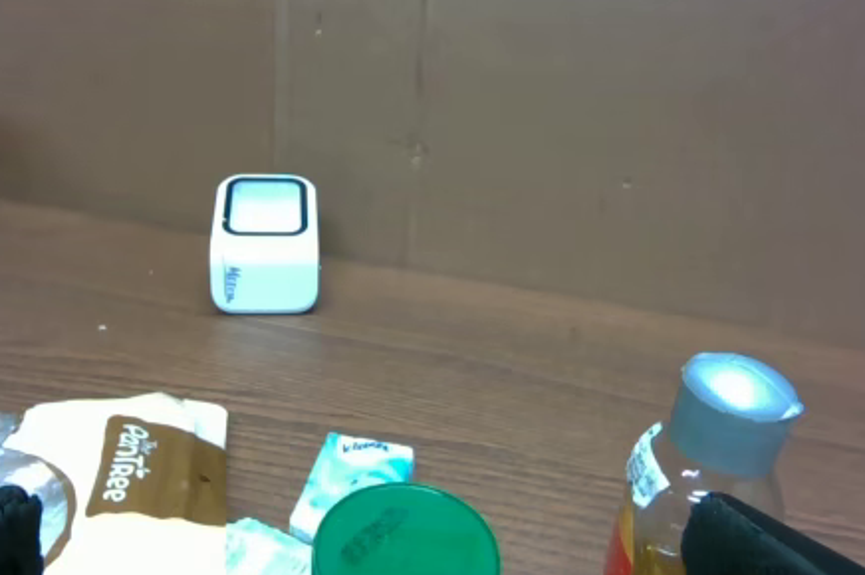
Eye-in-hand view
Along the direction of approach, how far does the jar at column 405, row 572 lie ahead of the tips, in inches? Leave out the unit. 3.2
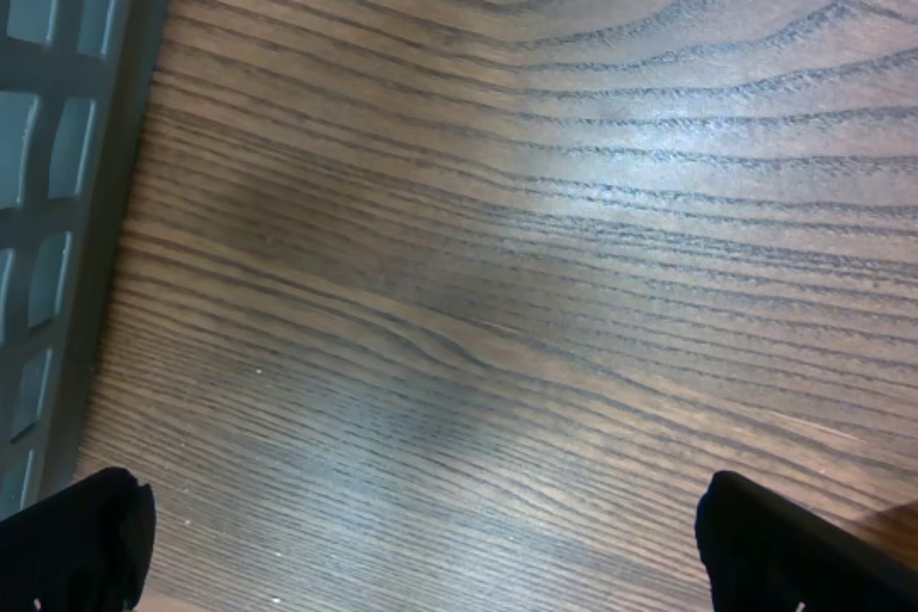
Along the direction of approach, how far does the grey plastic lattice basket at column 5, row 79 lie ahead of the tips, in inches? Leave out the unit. 1.8
